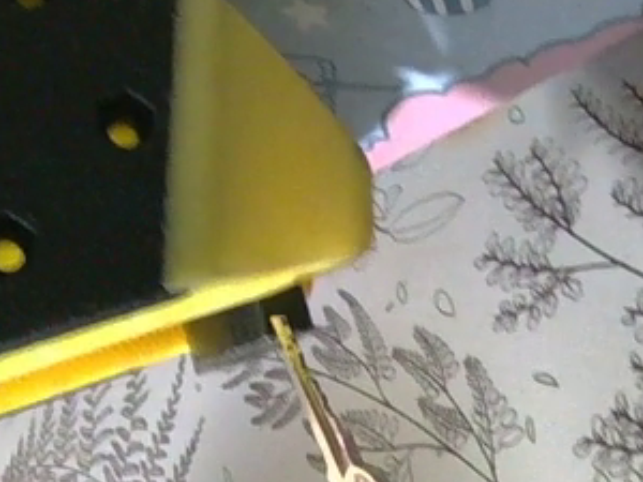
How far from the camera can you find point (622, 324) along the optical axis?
12.0cm

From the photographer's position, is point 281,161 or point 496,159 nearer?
point 281,161

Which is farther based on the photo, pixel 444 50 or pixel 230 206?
pixel 444 50

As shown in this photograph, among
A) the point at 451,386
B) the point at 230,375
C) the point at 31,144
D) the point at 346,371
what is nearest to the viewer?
the point at 31,144

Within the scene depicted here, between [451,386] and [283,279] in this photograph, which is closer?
[283,279]

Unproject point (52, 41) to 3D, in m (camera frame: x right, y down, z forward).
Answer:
(-0.027, -0.020, 0.085)

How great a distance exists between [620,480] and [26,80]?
0.090 m

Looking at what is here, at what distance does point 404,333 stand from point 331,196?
6.3 cm

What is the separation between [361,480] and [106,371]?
0.051m

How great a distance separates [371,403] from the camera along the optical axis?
0.161 meters

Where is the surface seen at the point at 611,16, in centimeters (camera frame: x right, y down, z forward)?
(4.1, -3.2, 11.8)

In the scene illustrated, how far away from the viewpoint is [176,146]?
3.43 inches

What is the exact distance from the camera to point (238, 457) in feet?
0.640

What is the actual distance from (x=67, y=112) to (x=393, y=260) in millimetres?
96

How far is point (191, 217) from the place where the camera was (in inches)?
3.39

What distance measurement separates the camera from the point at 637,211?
0.406 feet

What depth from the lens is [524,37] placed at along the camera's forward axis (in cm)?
12.1

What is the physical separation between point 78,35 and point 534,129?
88 mm

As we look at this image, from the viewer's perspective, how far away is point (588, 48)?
0.123m

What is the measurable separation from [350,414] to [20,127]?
101mm

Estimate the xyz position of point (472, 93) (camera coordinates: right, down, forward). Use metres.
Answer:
(0.024, -0.023, 0.131)

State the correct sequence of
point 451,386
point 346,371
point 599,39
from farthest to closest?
1. point 346,371
2. point 451,386
3. point 599,39

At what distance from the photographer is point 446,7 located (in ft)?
0.384
